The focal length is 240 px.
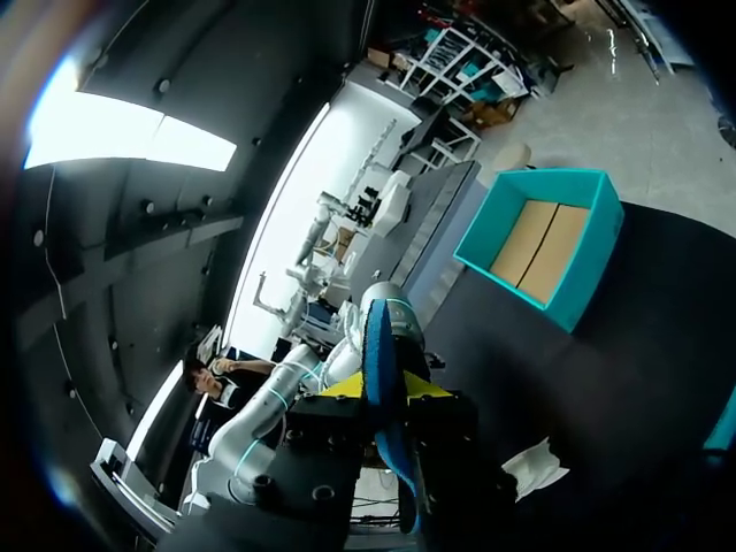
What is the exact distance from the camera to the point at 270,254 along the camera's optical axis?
15.059 ft

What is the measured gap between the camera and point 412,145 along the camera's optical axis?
332.0 centimetres

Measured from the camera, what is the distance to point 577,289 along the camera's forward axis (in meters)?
0.333

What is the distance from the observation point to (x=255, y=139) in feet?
11.250

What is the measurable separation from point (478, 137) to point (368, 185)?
212.9cm

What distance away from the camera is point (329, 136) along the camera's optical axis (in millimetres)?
4003

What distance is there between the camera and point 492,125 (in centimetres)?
277.4

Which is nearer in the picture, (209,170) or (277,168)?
(209,170)

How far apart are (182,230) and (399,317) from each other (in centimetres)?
324.4

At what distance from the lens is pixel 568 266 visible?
1.024 feet

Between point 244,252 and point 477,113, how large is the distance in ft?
16.150

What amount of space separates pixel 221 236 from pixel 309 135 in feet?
9.021

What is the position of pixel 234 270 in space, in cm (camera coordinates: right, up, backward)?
(-325.2, 26.0, -443.2)

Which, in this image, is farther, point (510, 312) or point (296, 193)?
point (296, 193)

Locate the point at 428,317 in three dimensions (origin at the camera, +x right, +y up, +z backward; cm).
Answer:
(16.2, -13.4, -91.4)

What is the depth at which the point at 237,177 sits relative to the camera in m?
3.606

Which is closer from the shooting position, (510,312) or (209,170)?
(510,312)
